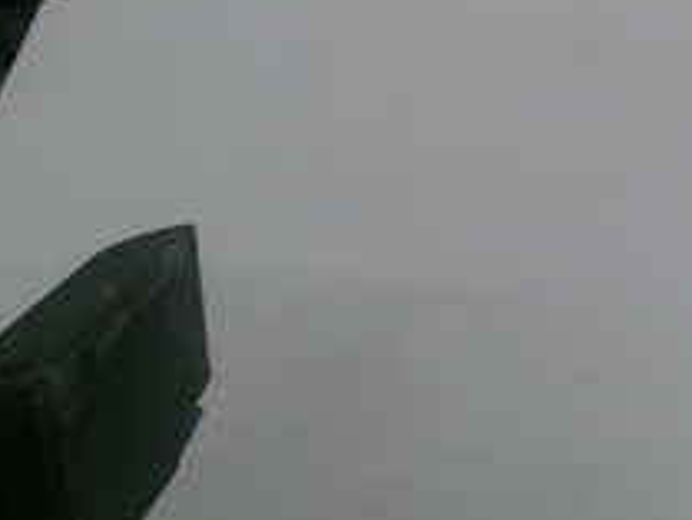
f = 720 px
1. Between pixel [461, 190] and pixel [465, 375], what's closest to the camera?
pixel [465, 375]
2. In this photo, does pixel [475, 57] lie less than 0.1 m from the point the shot was taken from? Answer yes or no.
No.
3. Is it pixel [485, 405] or pixel [18, 230] that's closer to the camera?
pixel [485, 405]
4. ok so pixel [183, 173] and pixel [534, 329], which one is further away from the camera in this shot
pixel [183, 173]
5. What's the 3D distance pixel [465, 375] to pixel [485, 405]? I need it in m.
0.009
6. Distance from pixel [534, 329] to pixel [183, 173]? I need it in m.
0.110
7. Q: distance between pixel [18, 230] and pixel [475, 57]? I need it in m.
0.169
